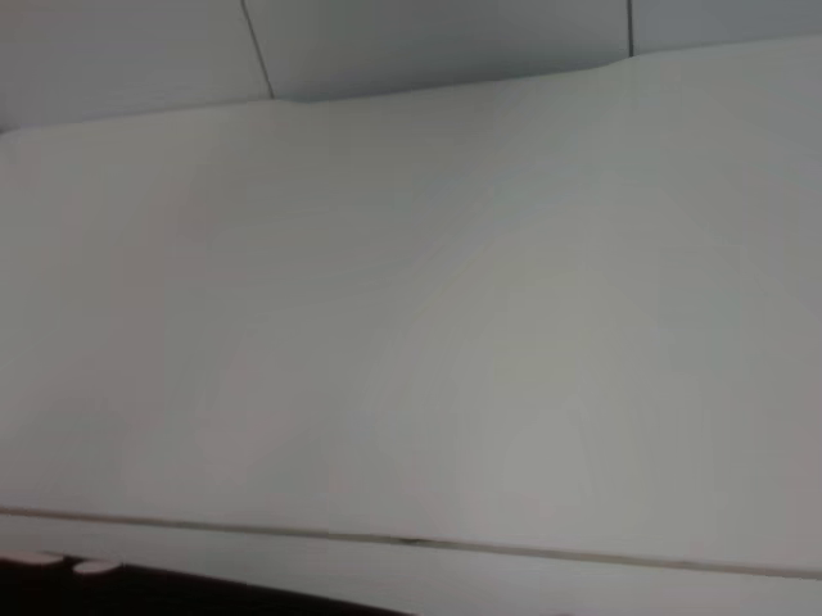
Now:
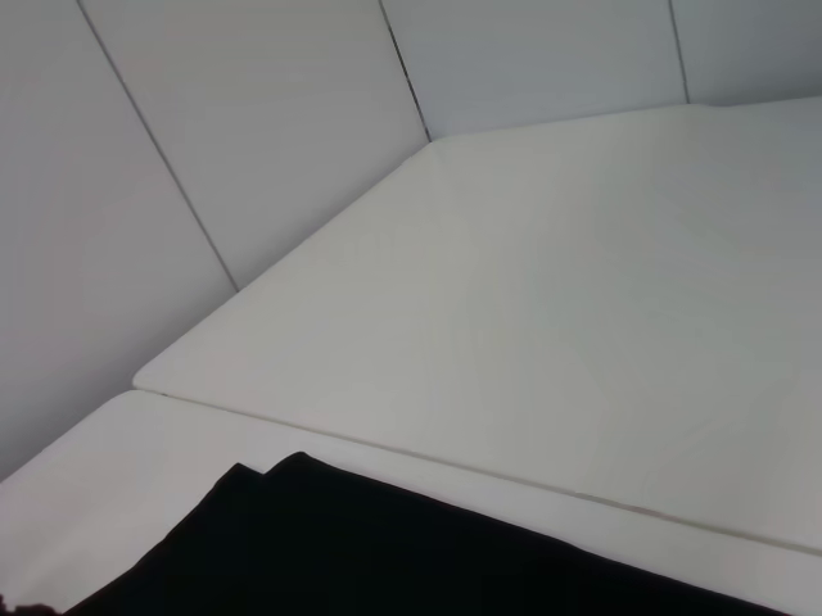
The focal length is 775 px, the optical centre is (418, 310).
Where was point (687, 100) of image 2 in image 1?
[271, 95]
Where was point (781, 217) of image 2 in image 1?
[347, 208]
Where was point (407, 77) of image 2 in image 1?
out of view
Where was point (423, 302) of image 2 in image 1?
out of view
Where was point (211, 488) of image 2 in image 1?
out of view
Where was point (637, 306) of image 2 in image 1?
[207, 304]
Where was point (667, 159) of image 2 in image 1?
[248, 154]
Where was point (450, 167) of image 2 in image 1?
[16, 163]
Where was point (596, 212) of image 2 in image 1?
[174, 208]
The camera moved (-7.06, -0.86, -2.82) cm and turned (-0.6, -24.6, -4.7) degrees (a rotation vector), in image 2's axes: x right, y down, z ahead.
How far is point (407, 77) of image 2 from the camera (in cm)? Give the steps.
Match in image 1: out of view, so can't triangulate
Estimated depth ≈ 109.9 cm
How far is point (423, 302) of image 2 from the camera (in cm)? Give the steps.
Match in image 1: out of view, so can't triangulate
Estimated depth ≈ 72.6 cm
